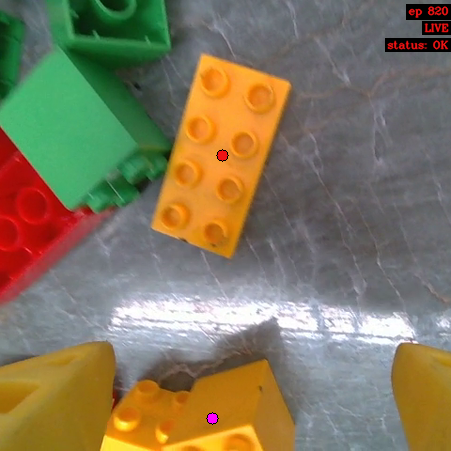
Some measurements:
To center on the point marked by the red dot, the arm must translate left.
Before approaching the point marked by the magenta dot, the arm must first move 0.014 m to the left and 0.038 m down.
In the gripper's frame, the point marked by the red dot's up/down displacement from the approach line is 0.038 m up.
